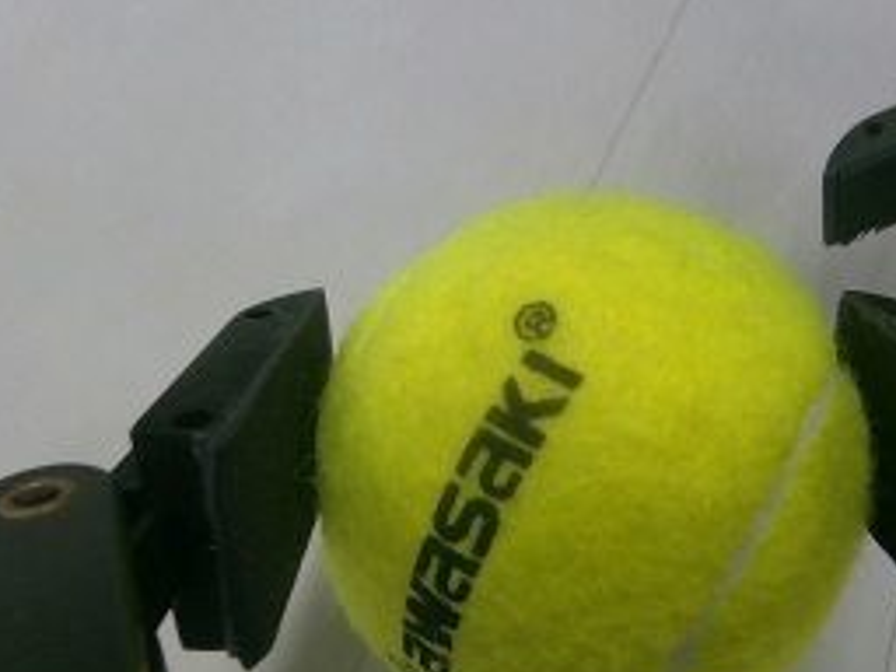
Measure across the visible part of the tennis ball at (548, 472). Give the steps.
True size ≈ 5.4 cm
Endpoints: (320, 472), (866, 472)
Size in pixels = 866 − 320 = 546 px
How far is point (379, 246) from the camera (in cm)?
15.5
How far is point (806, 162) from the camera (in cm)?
19.1
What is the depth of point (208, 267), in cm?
14.5
